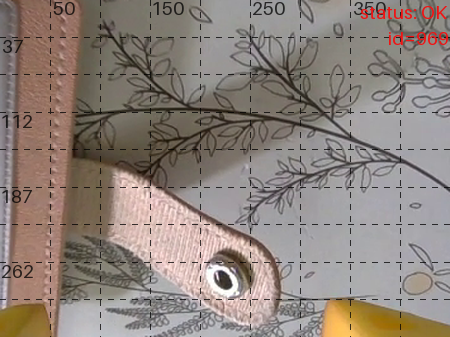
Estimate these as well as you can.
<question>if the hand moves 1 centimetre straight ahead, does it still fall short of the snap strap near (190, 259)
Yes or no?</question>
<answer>Yes.</answer>
